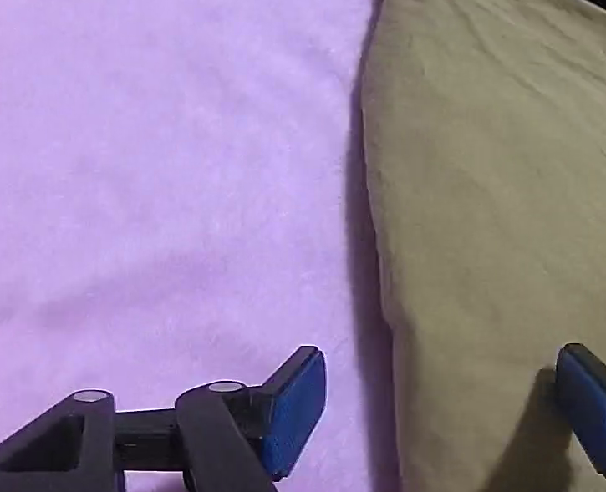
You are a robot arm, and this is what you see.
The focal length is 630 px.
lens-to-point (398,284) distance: 7.0 inches
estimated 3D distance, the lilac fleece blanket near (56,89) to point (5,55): 1.3 inches
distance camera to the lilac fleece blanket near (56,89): 8.6 inches
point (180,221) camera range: 7.9 inches
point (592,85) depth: 8.4 inches
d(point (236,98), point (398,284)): 3.9 inches
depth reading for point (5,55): 8.7 inches
